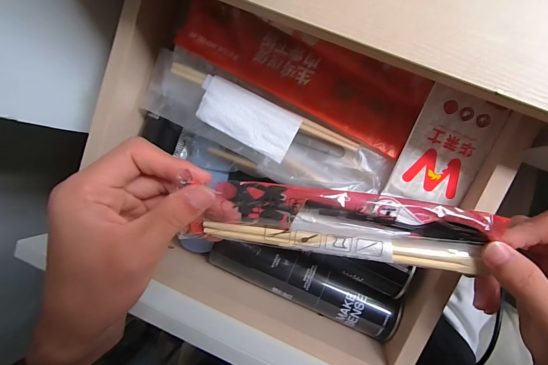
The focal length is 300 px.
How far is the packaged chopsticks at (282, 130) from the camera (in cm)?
27.5
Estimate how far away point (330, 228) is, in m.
0.178
